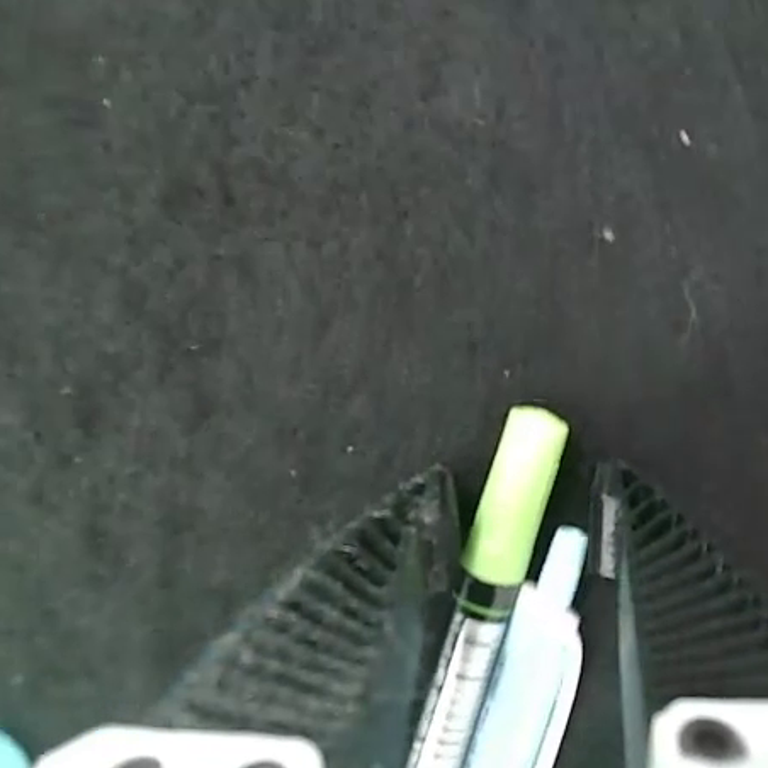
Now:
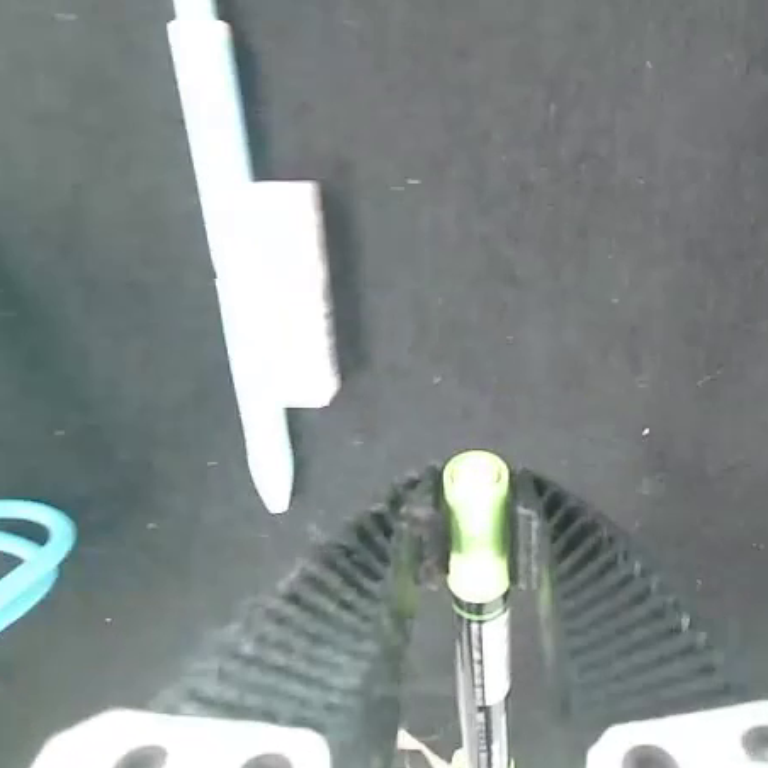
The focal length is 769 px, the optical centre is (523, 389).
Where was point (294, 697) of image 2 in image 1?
on the gripper
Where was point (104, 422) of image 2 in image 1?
out of view
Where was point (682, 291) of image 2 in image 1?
out of view
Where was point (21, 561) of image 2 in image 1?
out of view
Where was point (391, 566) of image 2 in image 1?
on the gripper
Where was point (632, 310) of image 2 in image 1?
out of view
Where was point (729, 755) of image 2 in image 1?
on the gripper
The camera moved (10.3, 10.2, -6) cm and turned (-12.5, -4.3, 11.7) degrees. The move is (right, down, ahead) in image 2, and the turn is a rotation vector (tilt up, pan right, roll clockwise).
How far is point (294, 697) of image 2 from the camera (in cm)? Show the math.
Same point in image 1: it moves with the camera, so can't triangulate
Depth ≈ 8.3 cm
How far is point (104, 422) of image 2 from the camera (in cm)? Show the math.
Same point in image 1: out of view, so can't triangulate
Depth ≈ 23.7 cm
